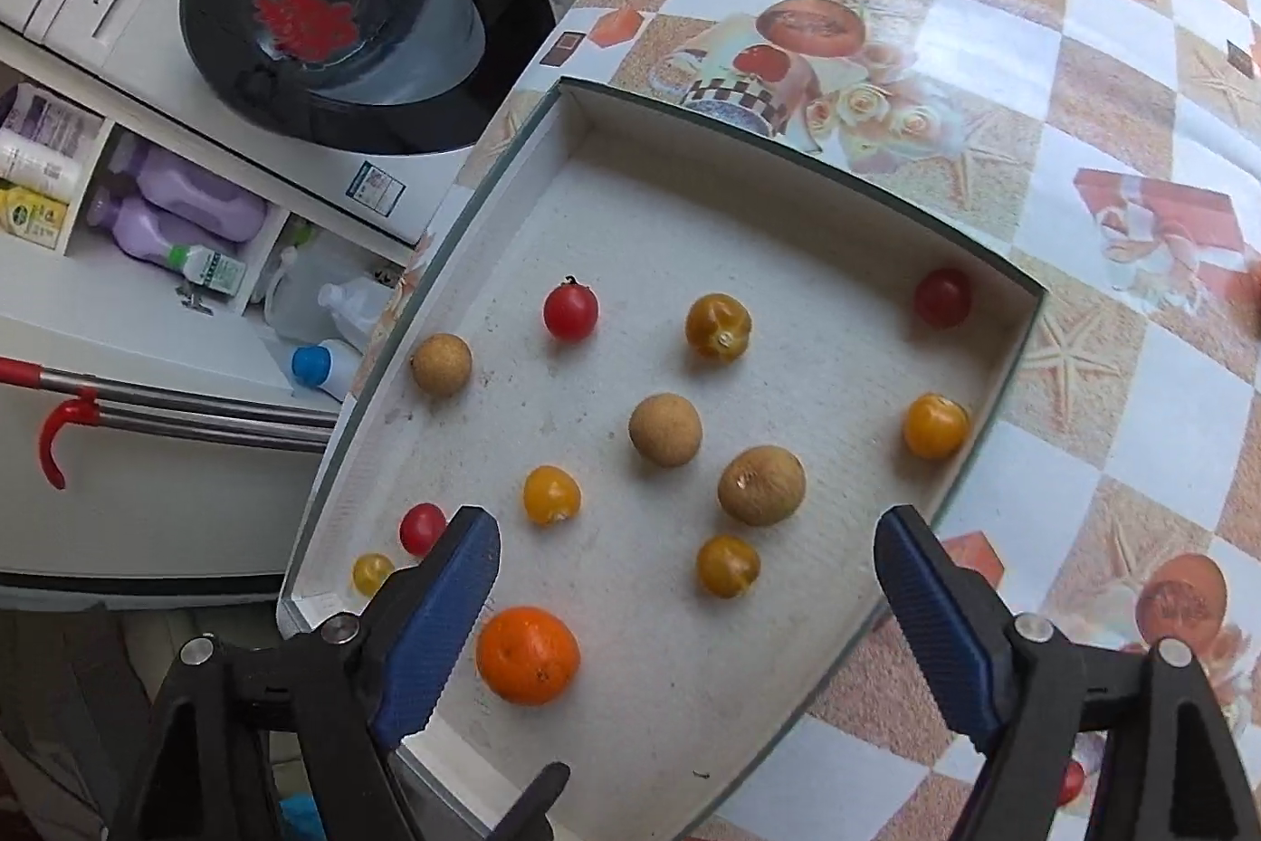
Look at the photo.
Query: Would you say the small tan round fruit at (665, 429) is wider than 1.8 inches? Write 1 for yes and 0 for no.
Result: 0
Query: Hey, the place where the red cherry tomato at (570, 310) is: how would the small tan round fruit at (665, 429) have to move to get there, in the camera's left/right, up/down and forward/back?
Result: 1.4 inches to the left; 1.6 inches up; 0.8 inches forward
